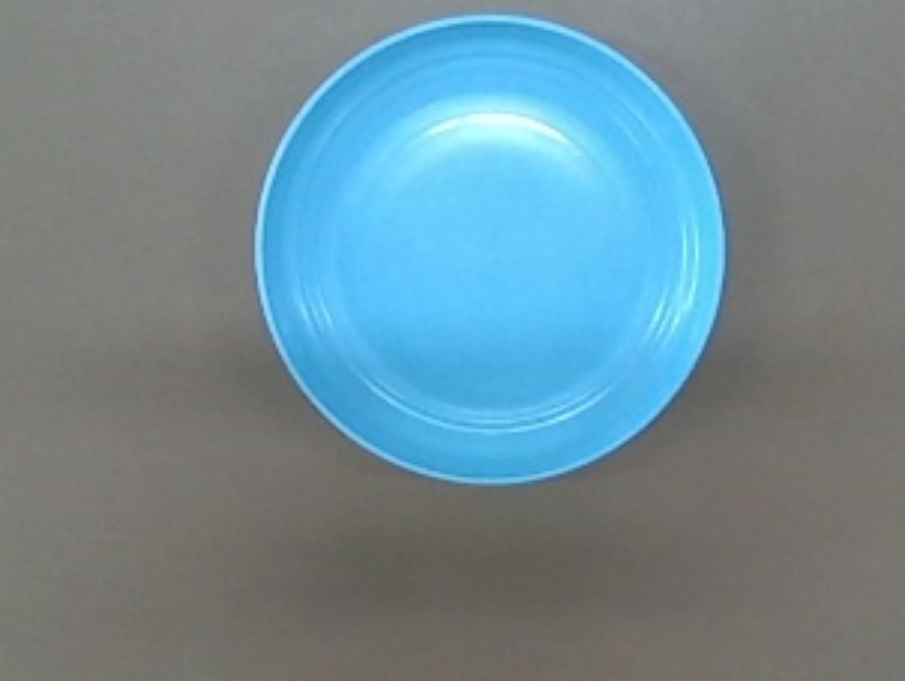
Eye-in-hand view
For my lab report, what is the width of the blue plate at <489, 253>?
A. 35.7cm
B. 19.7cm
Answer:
B
